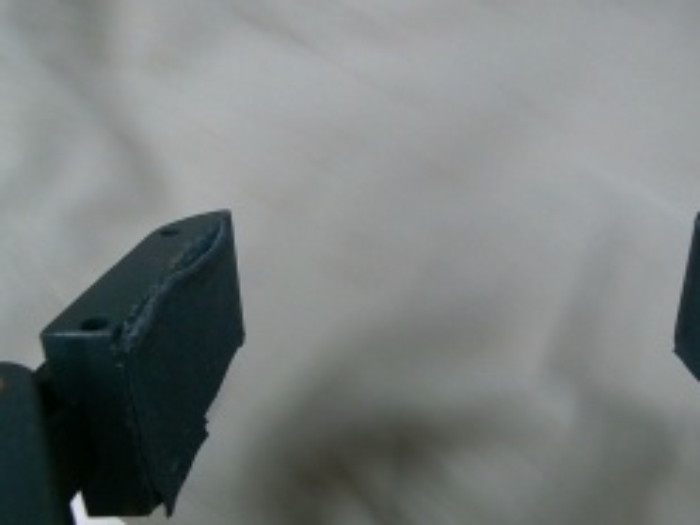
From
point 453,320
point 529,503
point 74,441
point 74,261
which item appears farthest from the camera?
point 74,261

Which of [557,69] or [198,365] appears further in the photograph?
[557,69]

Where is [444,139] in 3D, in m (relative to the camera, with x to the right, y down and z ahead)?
(0.028, -0.036, 0.178)

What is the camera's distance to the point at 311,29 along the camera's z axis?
20.4 centimetres

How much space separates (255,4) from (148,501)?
7.00 inches

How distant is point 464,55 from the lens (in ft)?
0.63

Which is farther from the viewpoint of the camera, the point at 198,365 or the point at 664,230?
the point at 664,230

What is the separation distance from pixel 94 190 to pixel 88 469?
0.13 metres

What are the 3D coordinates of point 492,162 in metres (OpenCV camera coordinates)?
(0.041, -0.029, 0.173)

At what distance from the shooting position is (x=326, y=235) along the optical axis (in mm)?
169

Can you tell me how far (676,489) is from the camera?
0.13 metres

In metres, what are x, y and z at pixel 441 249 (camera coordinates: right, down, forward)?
(0.025, -0.003, 0.163)

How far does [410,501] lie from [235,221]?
0.09m

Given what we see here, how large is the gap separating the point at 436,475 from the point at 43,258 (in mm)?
122

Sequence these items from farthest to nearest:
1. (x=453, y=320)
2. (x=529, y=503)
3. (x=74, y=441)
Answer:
(x=453, y=320) > (x=529, y=503) > (x=74, y=441)

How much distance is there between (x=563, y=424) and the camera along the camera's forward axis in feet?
0.46

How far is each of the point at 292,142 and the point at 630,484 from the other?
129 millimetres

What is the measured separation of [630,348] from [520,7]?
0.12 meters

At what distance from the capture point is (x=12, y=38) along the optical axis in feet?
0.72

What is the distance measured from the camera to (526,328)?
0.492 ft

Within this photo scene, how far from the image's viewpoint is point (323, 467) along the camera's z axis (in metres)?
0.14

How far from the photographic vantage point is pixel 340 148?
7.14 inches

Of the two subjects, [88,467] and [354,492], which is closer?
[88,467]
